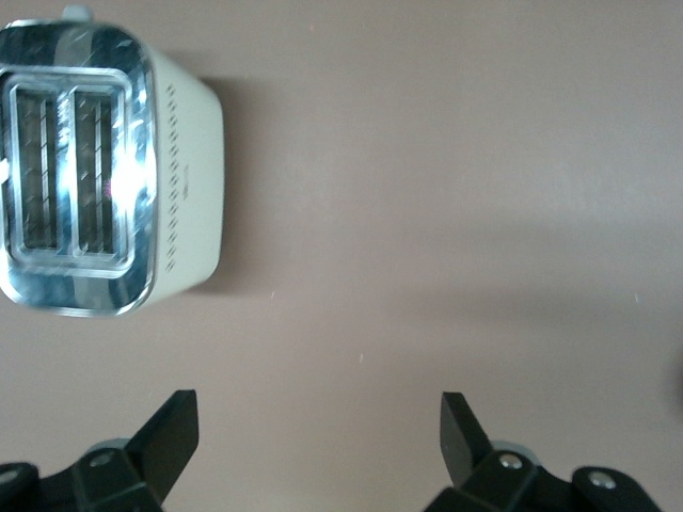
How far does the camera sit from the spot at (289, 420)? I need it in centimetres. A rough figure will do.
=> 55 centimetres
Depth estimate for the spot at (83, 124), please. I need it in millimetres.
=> 358 millimetres
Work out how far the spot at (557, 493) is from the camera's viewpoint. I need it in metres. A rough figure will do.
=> 0.10 metres
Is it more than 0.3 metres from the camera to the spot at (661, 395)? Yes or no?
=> Yes
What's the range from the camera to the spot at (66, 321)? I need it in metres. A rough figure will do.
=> 0.56 metres
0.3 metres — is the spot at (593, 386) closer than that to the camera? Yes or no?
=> No
